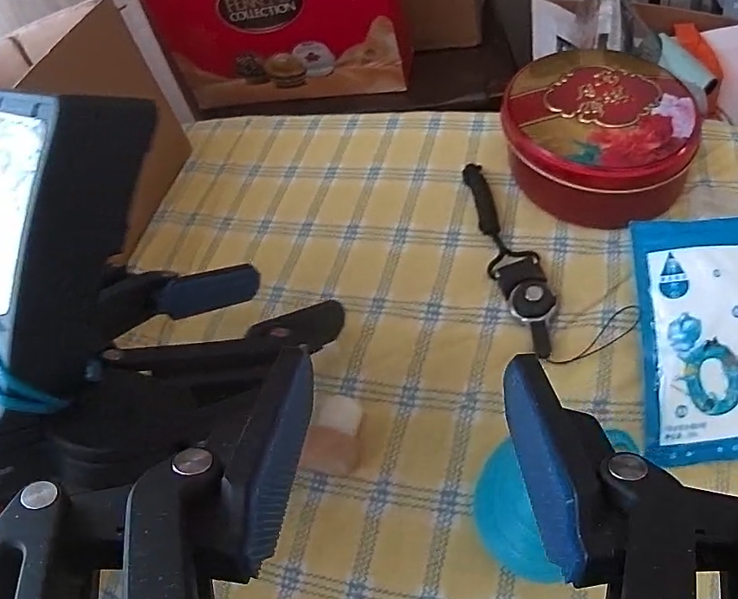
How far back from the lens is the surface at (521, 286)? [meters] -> 0.255 meters.
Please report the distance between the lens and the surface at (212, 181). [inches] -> 14.4 inches.
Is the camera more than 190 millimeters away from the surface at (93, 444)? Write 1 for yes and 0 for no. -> 0
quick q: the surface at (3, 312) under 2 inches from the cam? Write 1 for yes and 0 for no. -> 0
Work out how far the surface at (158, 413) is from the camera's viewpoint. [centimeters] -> 13.4 centimeters.
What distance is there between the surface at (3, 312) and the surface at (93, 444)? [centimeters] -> 3.9 centimeters.
